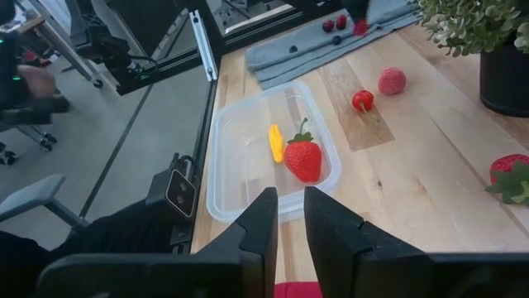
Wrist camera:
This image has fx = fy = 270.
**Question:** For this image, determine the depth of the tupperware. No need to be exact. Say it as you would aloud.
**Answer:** Thirty-one centimetres.

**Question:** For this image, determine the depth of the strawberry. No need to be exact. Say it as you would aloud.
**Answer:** Nineteen centimetres.

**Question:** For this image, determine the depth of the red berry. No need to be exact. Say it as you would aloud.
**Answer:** Thirty-two centimetres.

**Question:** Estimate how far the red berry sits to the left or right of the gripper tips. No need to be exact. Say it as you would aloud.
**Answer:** Right: ten centimetres.

